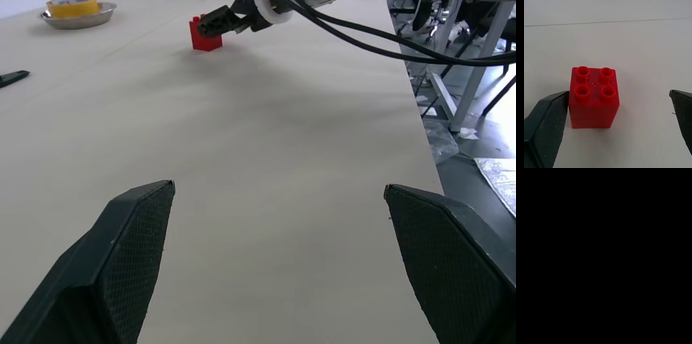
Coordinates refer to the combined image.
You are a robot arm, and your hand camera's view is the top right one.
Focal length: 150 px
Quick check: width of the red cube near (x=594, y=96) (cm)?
3.1
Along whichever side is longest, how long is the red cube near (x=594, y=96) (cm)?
4.9
